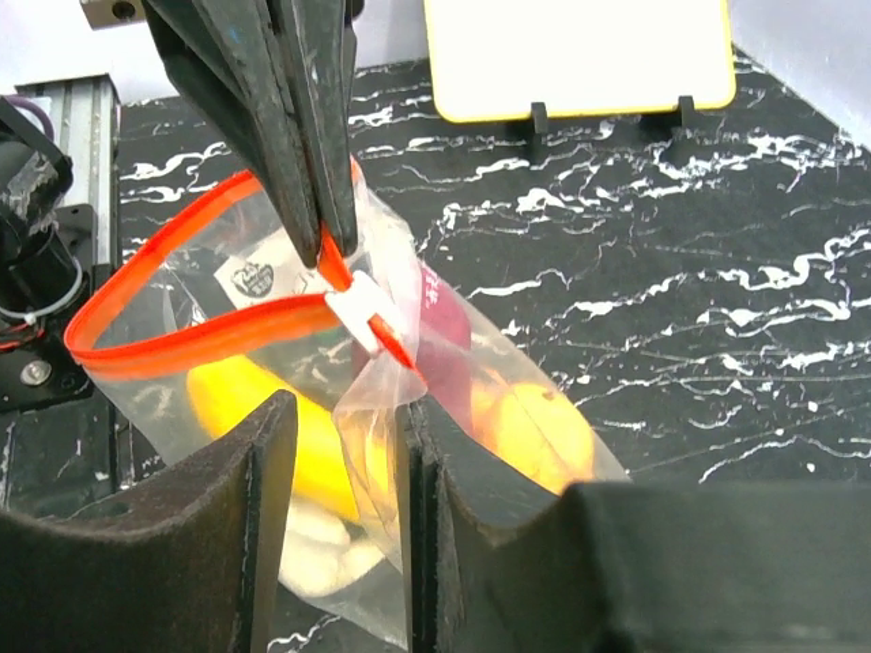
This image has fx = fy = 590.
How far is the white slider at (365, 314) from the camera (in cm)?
14.2
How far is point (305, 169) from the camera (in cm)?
13.2
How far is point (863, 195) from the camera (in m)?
0.526
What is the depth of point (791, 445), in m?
0.378
